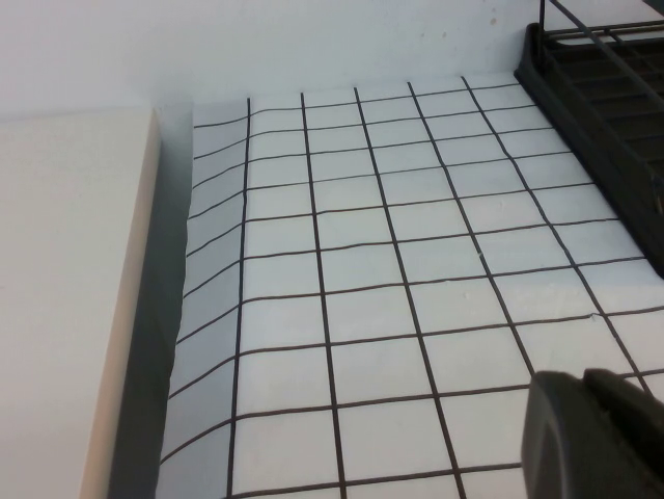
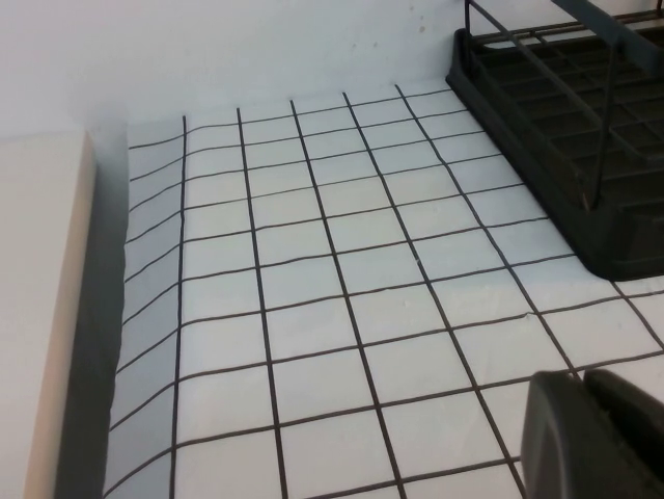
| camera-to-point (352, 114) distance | 53.7 centimeters |
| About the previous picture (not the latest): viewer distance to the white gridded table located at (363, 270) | 37.2 centimeters |
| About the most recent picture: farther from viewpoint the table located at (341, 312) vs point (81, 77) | point (81, 77) |
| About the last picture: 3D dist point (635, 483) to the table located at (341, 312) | 27.4 centimeters |
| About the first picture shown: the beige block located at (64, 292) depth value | 38.2 centimeters |
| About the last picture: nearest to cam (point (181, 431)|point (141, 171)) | point (181, 431) |
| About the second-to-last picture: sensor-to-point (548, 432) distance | 10.1 centimeters |
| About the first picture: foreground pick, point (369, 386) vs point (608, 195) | point (369, 386) |
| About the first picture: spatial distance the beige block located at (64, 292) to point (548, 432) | 34.3 centimeters |
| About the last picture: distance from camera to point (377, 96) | 55.9 centimeters |
